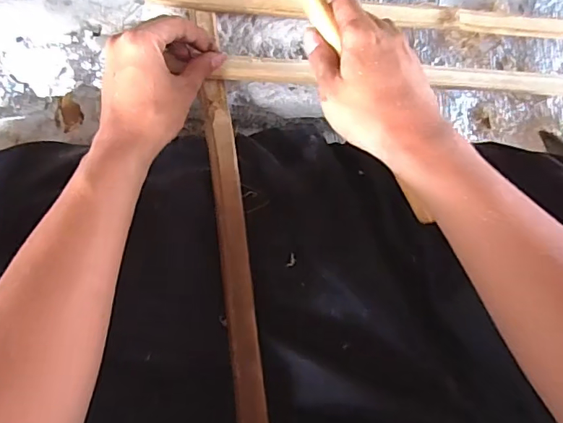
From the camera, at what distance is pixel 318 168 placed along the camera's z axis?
17.28 inches

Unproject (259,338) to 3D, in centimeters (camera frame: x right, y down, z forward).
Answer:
(-2.0, 10.3, 40.6)

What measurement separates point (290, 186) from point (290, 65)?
0.110 meters

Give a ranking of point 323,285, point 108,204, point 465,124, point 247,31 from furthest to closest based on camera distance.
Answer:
point 465,124 → point 247,31 → point 323,285 → point 108,204

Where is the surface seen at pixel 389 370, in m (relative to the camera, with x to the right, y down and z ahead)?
(0.080, 0.119, 0.387)

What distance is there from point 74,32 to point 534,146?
0.532 m

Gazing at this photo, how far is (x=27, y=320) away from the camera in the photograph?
26.9cm

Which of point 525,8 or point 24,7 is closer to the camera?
point 24,7

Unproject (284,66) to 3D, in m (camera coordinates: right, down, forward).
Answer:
(0.002, -0.132, 0.437)

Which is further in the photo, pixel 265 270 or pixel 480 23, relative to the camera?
pixel 480 23

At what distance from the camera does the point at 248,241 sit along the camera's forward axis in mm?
426

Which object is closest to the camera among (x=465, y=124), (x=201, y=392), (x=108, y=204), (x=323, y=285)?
(x=108, y=204)

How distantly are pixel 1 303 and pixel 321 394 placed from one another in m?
0.242

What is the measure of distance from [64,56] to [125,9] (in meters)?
0.086

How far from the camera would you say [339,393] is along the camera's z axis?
0.389 m

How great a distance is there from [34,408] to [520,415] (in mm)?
308

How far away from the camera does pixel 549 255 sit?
0.297m

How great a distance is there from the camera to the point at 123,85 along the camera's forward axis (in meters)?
0.350

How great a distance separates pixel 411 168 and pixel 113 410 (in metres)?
0.260

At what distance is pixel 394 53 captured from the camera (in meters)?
0.336

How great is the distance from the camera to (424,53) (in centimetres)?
58.2

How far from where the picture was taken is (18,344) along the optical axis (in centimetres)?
26.1

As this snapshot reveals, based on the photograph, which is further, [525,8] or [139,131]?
[525,8]
